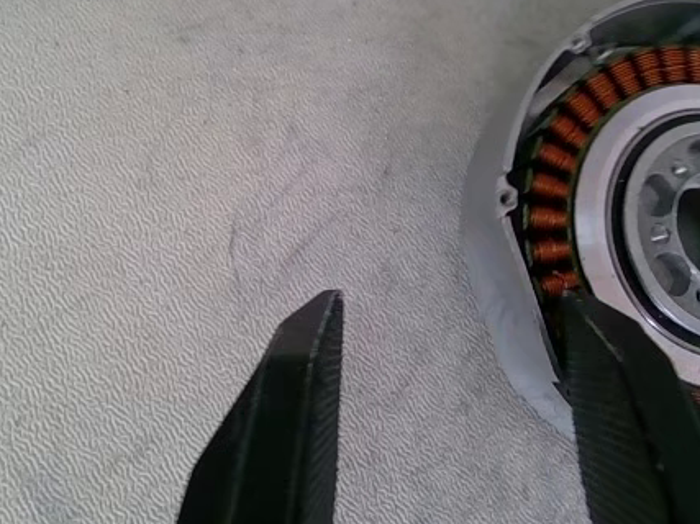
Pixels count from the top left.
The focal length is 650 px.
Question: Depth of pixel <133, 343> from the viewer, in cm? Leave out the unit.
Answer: 11.2

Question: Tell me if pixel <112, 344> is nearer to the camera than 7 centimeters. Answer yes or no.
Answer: No.

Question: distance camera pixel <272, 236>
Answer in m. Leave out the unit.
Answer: 0.120

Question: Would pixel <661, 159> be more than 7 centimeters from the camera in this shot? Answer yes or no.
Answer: Yes.

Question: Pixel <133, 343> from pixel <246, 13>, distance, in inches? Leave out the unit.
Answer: 2.7

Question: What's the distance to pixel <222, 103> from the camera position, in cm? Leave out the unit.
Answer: 12.4

